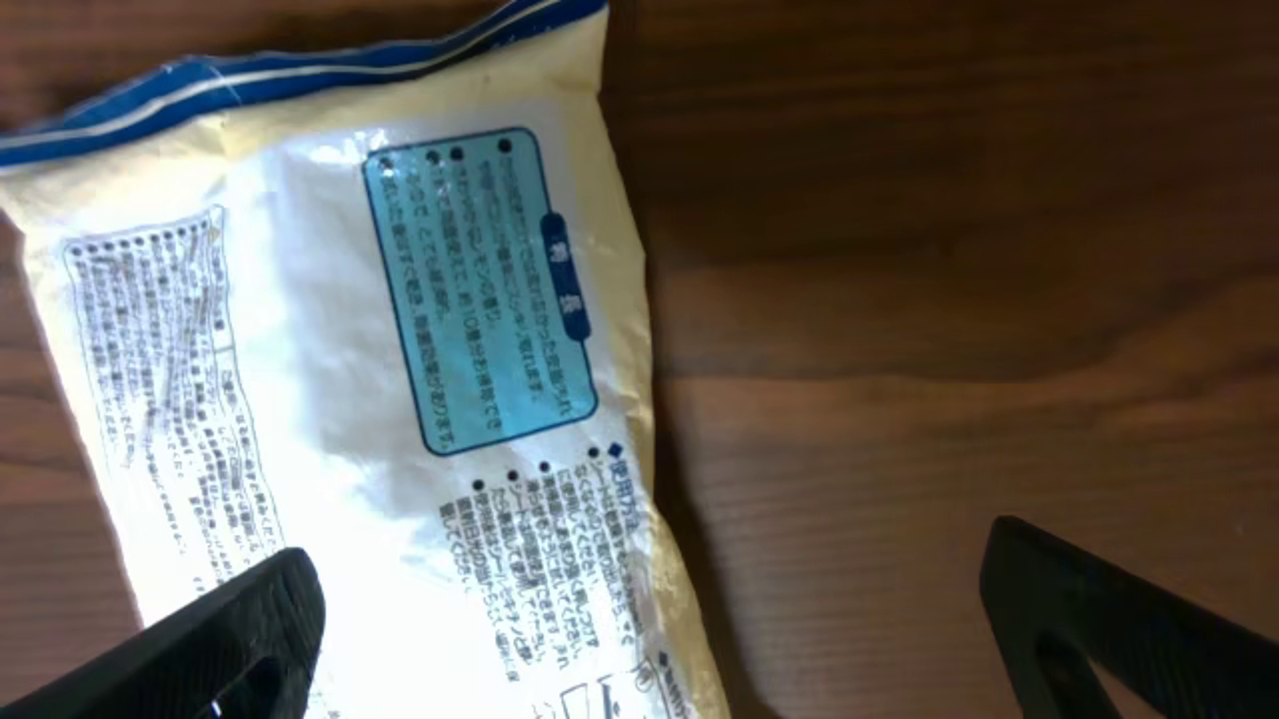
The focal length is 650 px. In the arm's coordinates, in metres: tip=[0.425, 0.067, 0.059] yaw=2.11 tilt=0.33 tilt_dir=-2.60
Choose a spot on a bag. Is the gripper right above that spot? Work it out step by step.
Bag: pixel (334, 256)
Spot straight below the gripper: (633, 512)
Gap right in the image ≈ -0.058 m
Gap up in the image ≈ 0.051 m
Image right, in the arm's axes = (cos(yaw), sin(yaw)) = (cos(2.11), sin(2.11)) = (-0.513, 0.858)
Image up, in the arm's axes = (-sin(yaw), cos(yaw)) = (-0.858, -0.513)
Move = gap right × image right + gap up × image up = -0.058 × (-0.513, 0.858) + 0.051 × (-0.858, -0.513) = (-0.014, -0.076) m
Goal = tip + move = (0.425, 0.067) + (-0.014, -0.076) = (0.411, -0.009) m
Distance to move = √((-0.014)² + (-0.076)²) = 0.077 m
Lined up (within 0.02 m)? 0.077 ≥ 0.02, so no
